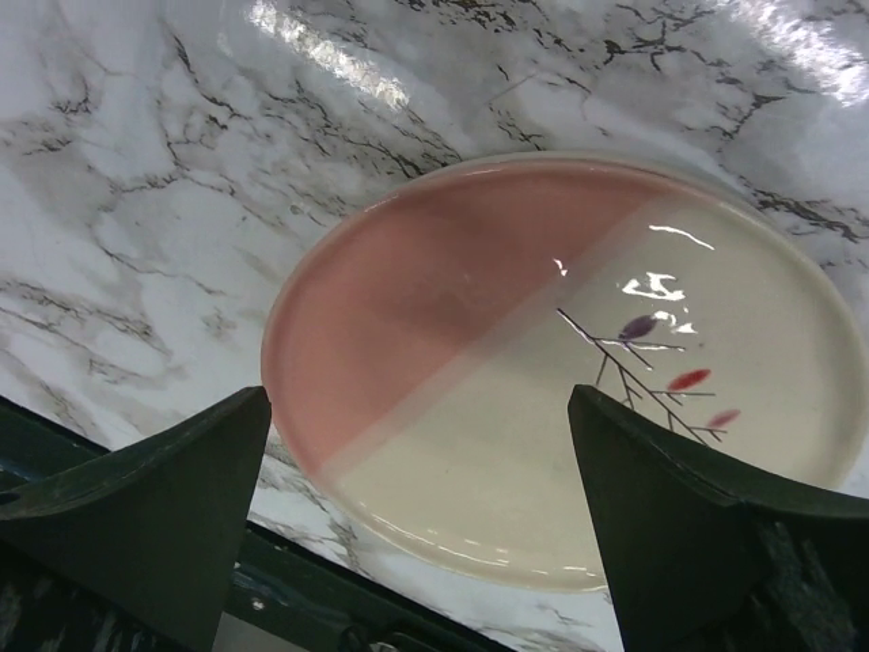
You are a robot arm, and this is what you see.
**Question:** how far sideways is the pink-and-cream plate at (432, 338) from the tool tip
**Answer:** Right: 0.004 m

